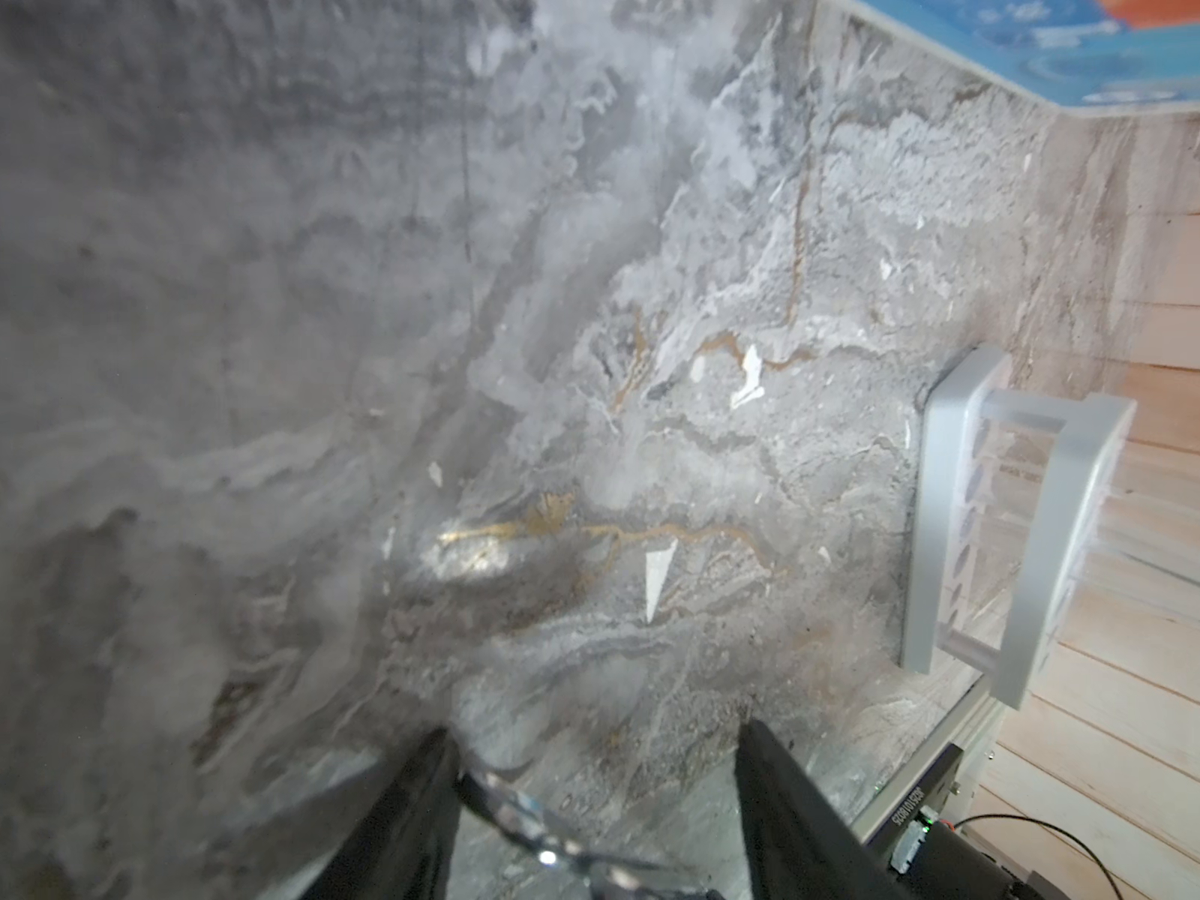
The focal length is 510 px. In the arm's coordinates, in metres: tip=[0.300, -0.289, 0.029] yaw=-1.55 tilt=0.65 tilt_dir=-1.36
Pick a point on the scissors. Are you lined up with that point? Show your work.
Scissors: at (514, 818)
Where the gripper would land, going straight down: (539, 694)
Offset right in the picture ≈ -0.008 m
Offset up in the picture ≈ -0.028 m
Picture right, in the arm's axes = (cos(yaw), sin(yaw)) = (cos(-1.55), sin(-1.55)) = (0.021, -1.000)
Picture up, in the arm's axes = (-sin(yaw), cos(yaw)) = (1.000, 0.021)
Move = offset right * picture right + offset up * picture up = -0.008 * (0.021, -1.000) + (-0.028) * (1.000, 0.021) = (-0.028, 0.007) m
New position = tip + move = (0.300, -0.289) + (-0.028, 0.007) = (0.272, -0.282) m
Length of the move = sqrt((-0.028)^2 + 0.007^2) = 0.029 m
Lined up (within 0.02 m)? 0.029 >= 0.02, so no
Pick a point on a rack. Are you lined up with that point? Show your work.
Rack: at (943, 507)
Where the gripper would land, going straight down: (539, 694)
Offset right in the picture ≈ 0.183 m
Offset up in the picture ≈ -0.006 m (measured in the arm's xy plane; from this camera angle, the point appears above the landing spot)
Picture right, in the arm's axes = (cos(yaw), sin(yaw)) = (cos(-1.55), sin(-1.55)) = (0.021, -1.000)
Picture up, in the arm's axes = (-sin(yaw), cos(yaw)) = (1.000, 0.021)
Move = offset right * picture right + offset up * picture up = 0.183 * (0.021, -1.000) + (-0.006) * (1.000, 0.021) = (-0.002, -0.183) m
New position = tip + move = (0.300, -0.289) + (-0.002, -0.183) = (0.298, -0.472) m
Length of the move = sqrt((-0.002)^2 + (-0.183)^2) = 0.183 m
Lined up (within 0.02 m)? 0.183 >= 0.02, so no
